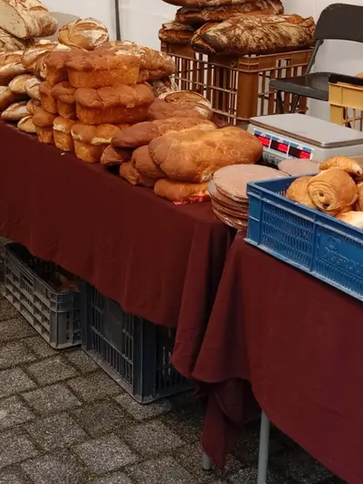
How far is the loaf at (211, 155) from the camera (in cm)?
222.9
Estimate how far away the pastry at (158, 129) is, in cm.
250.0
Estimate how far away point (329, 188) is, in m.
1.800
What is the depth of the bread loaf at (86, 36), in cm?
297.3
